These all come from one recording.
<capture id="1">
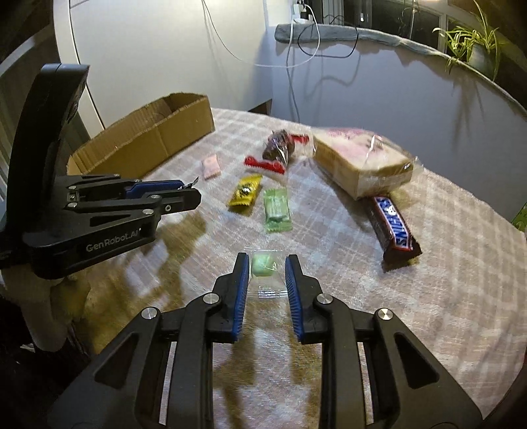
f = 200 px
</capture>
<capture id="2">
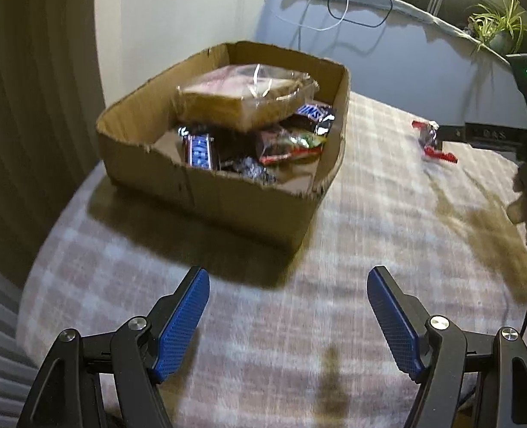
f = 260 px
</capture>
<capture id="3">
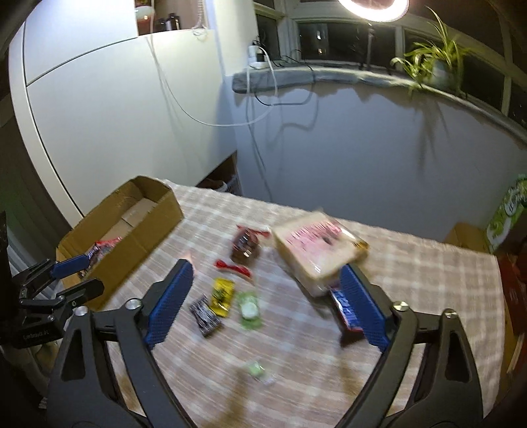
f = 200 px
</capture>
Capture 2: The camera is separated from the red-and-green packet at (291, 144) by 21.0 centimeters.
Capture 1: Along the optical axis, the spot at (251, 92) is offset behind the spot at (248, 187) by 44.0 centimeters.
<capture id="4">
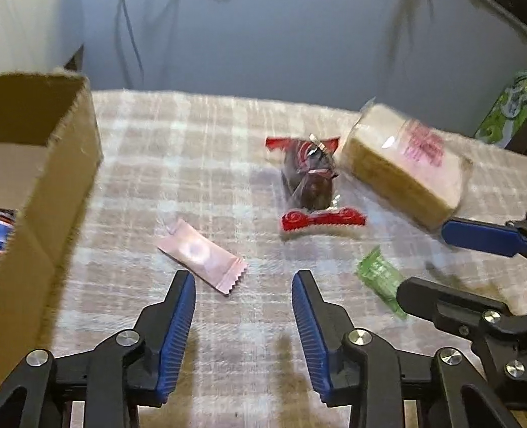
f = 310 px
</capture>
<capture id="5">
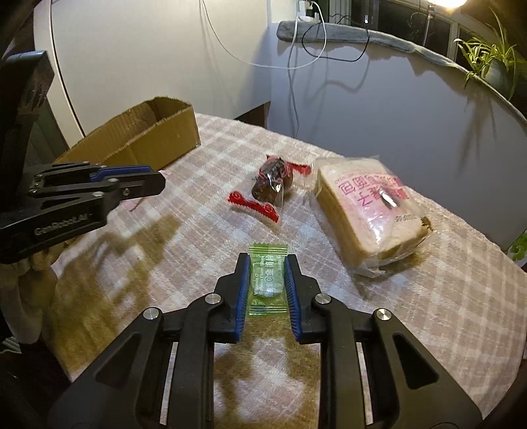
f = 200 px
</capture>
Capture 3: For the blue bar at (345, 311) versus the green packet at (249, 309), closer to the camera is the blue bar.
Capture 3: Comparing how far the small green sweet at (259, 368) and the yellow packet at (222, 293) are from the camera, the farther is the yellow packet.
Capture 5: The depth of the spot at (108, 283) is 14.4 centimeters.
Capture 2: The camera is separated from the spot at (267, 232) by 16.5 centimeters.
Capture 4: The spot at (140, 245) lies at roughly 16.8 centimeters from the camera.
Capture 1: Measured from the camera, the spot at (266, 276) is 14.4 centimeters away.
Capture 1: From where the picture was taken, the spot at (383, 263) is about 14.9 centimeters away.
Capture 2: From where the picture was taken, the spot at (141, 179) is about 16.3 centimeters away.
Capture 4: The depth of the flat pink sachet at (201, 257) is 16.8 centimeters.
